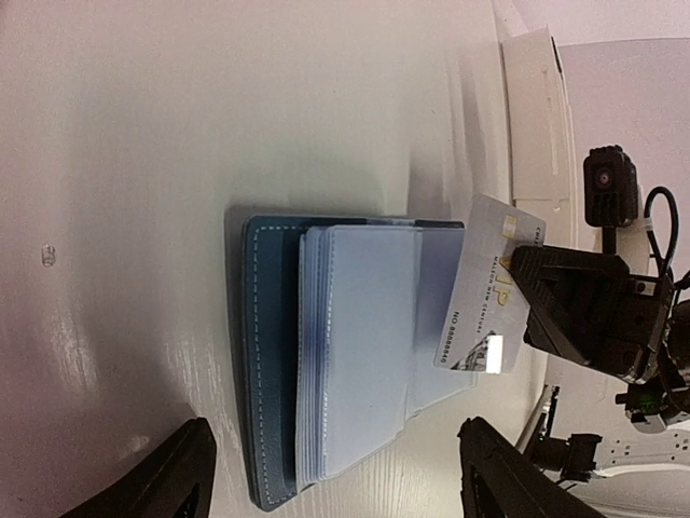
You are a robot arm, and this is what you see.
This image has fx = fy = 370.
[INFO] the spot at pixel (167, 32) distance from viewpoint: 8.3 centimetres
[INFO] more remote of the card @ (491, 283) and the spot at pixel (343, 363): the card @ (491, 283)
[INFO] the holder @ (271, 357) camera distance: 10.5 centimetres
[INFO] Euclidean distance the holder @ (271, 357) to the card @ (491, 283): 11.4 centimetres
